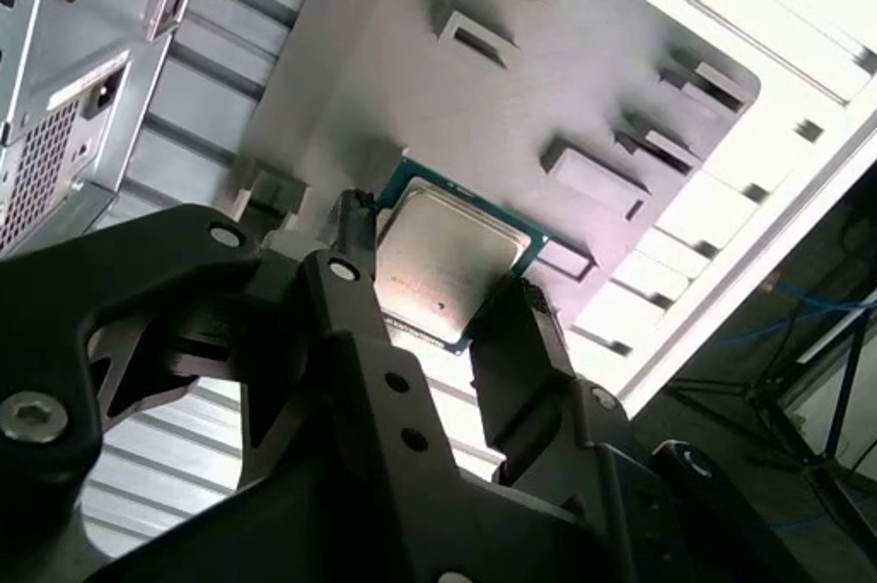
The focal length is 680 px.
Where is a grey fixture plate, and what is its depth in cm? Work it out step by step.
Position in the image: (563, 62)
Edge pixels: (306, 0), (648, 229)
Apparent span = √((648 − 306)² + (229 − 0)²) = 412 px
Actual span ≈ 21.5 cm
Distance from the camera = focal length × actual span / apparent span = 680 × 21.5 / 412 = 35.5 cm
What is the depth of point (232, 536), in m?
0.069
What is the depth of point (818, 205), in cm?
37.7
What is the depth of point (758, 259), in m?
0.396
